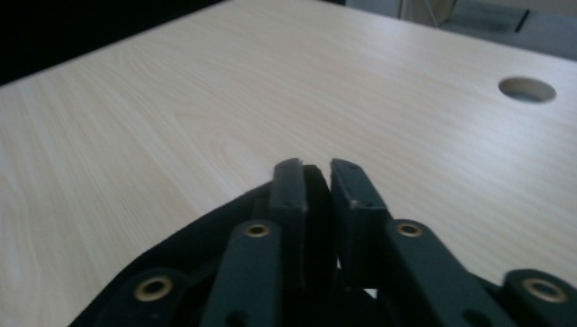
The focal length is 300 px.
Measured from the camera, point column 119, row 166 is 12 inches away.
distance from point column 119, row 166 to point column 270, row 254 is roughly 11 inches
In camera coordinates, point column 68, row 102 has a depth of 15 inches.
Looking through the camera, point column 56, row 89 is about 16 inches away.
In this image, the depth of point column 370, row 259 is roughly 3 inches.
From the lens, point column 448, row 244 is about 8 inches away.
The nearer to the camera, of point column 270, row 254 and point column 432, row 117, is point column 270, row 254.
